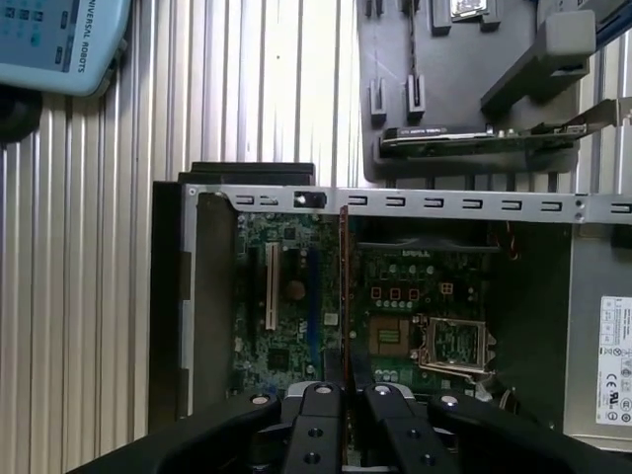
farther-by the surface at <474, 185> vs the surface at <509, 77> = 8.2 centimetres
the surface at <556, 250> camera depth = 25.2 centimetres
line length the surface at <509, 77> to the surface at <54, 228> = 48.3 centimetres
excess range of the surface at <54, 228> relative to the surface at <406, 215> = 21.0 centimetres
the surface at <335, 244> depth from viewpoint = 38.9 centimetres
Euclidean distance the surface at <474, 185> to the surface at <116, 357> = 42.8 centimetres
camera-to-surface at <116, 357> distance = 43.2 centimetres
